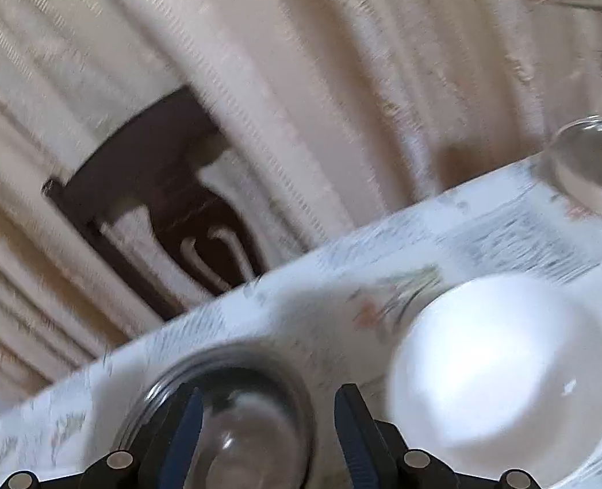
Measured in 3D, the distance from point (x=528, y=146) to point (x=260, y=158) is 46 centimeters.
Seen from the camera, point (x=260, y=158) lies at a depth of 45 centimeters.
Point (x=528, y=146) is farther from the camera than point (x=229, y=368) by 29 centimeters.
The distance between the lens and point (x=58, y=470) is 27 centimeters.
